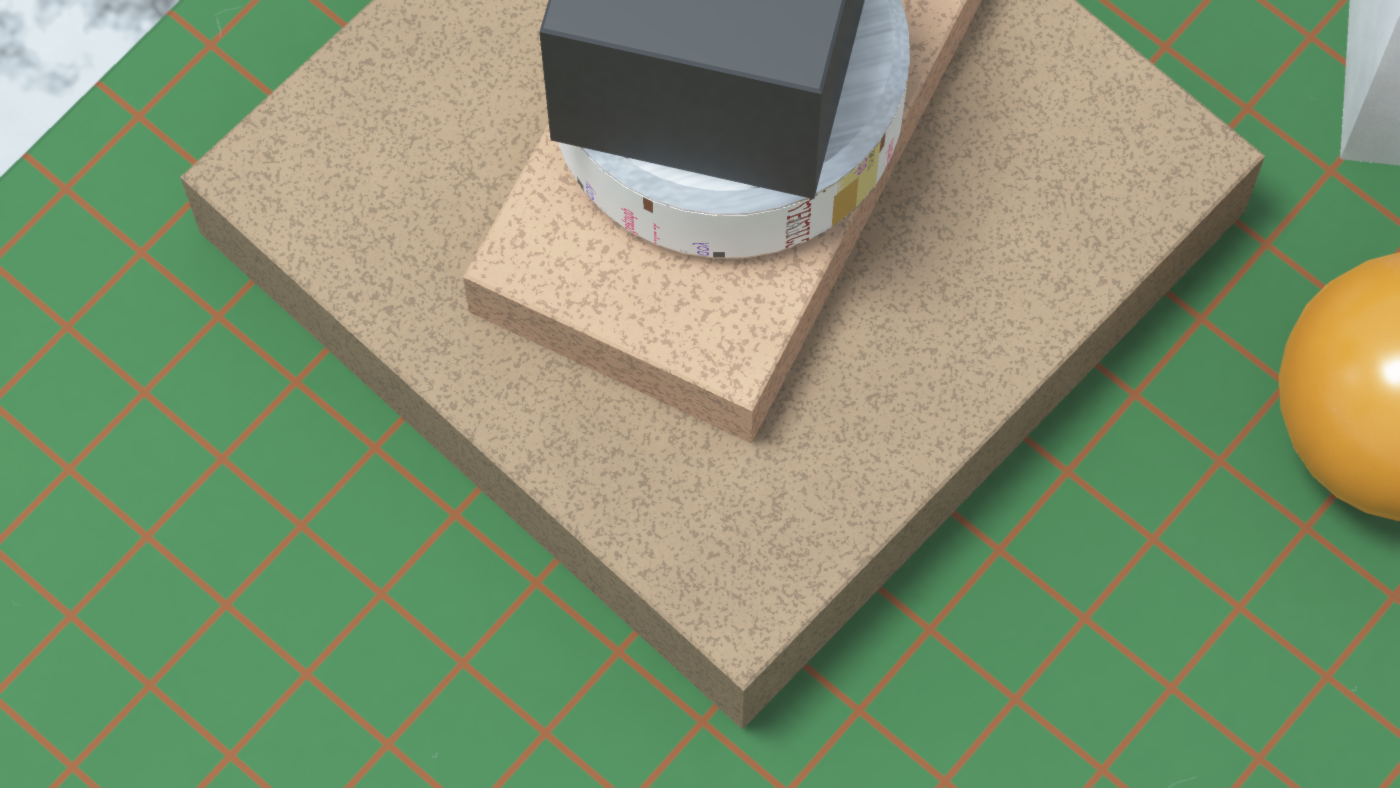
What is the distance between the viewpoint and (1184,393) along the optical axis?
0.885 meters

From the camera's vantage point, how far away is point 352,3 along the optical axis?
0.924 meters

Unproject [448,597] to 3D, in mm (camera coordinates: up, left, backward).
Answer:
(-50, 62, -867)

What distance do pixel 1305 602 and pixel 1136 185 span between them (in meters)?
0.111

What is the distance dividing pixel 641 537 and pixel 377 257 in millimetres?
97

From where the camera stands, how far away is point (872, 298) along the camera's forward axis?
0.855 metres

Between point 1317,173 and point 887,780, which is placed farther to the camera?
point 1317,173

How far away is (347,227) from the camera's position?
86.2cm

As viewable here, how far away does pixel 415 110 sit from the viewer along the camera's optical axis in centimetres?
87.3

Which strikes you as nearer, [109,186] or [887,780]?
[887,780]

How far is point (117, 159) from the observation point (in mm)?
909

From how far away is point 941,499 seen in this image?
84.9 cm

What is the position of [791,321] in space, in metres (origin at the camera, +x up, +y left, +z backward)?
(0.017, -0.022, -0.827)

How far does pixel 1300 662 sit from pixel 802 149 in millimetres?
194

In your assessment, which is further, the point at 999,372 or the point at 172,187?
the point at 172,187

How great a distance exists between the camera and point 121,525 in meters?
0.874

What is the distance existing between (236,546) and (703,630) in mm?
126

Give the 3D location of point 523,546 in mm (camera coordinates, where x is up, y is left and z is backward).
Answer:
(-38, 44, -872)

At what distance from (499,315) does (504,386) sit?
17 millimetres

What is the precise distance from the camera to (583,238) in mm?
835

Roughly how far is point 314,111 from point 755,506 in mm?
151
